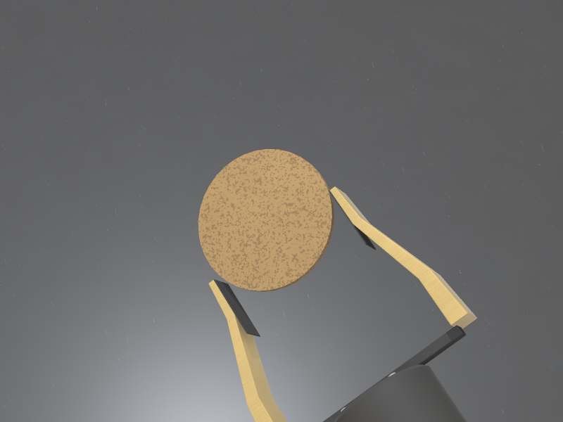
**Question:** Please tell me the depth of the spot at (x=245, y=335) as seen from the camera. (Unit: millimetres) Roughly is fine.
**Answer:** Estimated at 678 millimetres.

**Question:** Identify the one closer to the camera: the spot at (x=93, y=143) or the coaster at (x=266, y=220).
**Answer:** The coaster at (x=266, y=220) sits closer.

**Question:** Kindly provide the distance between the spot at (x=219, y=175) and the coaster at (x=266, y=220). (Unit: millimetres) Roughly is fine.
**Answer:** 46 millimetres

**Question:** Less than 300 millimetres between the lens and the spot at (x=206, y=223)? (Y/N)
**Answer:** N

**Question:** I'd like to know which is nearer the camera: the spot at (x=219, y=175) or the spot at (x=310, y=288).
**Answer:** The spot at (x=219, y=175) is nearer the lens.

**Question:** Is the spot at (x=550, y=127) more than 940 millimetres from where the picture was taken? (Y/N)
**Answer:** Y

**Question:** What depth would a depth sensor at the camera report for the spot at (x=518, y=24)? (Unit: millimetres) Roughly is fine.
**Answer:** That's 1839 millimetres.

